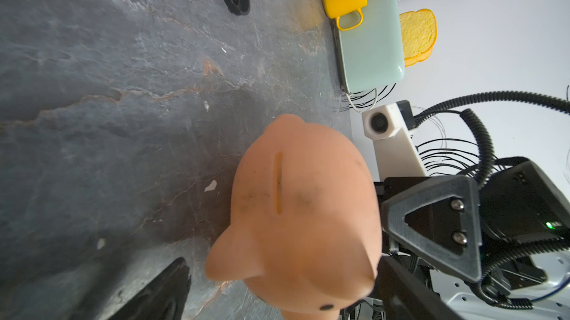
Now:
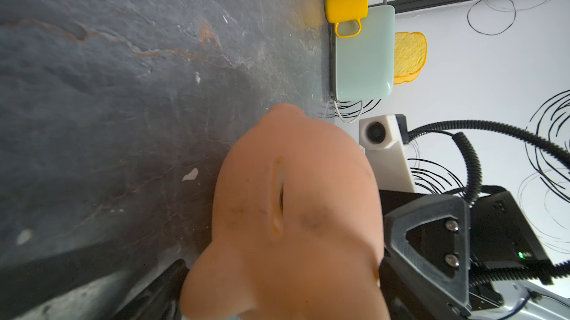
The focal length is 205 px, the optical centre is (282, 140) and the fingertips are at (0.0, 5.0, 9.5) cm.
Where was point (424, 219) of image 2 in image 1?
[424, 201]
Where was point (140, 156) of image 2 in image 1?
[169, 177]
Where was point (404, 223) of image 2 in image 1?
[402, 207]
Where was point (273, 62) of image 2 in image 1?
[274, 73]
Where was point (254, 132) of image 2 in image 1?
[260, 140]
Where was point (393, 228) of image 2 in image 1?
[389, 214]
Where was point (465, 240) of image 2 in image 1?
[473, 217]
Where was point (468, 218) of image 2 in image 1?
[475, 196]
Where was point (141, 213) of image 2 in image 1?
[175, 221]
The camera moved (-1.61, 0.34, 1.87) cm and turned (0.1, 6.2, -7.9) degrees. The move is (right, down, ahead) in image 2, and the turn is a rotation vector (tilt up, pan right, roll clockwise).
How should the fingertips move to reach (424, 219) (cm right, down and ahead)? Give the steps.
In image 1: (424, 201)
Lens distortion: small
Corrected for the turn = (424, 201) rotated by (-0.1, -6.2, 7.9) degrees = (385, 214)
Shift in x = 385 - 424 = -39 px
Pixels from centre = 385 - 282 = 103 px
Depth = (focal length × move right - pixels from centre × move ahead) / shift = (205 × (-1.61) - 103 × 1.87) / (-39) = (-330.05 - 192.61) / (-39) = -522.66 / (-39) = 13.4 cm
Right of the camera ≈ 9.3 cm
Down from the camera ≈ 4.8 cm
Offset = (right, down, depth) - fingertips = (9.3, 4.8, 13.4) - (0.0, 5.0, 9.5) = (9.3, -0.2, 3.9) cm
Would the fingertips close on that exact spot? no
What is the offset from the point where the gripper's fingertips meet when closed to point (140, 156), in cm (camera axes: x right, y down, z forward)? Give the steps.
In image 1: (169, 177)
Lens distortion: small
Corrected for the turn = (169, 177) rotated by (-0.1, -6.2, 7.9) degrees = (134, 161)
Shift in x = 134 - 140 = -6 px, too small to triangulate
Depth ≈ 9.2 cm
Right of the camera = (x - centre x) × depth / focal length = (140 - 282) × 9.2 / 205 = -6.4 cm
Down from the camera = (y - centre y) × depth / focal length = (156 - 140) × 9.2 / 205 = 0.7 cm
Offset = (right, down, depth) - fingertips = (-6.4, 0.7, 9.2) - (0.0, 5.0, 9.5) = (-6.4, -4.3, -0.3) cm
Would the fingertips close on that exact spot? no
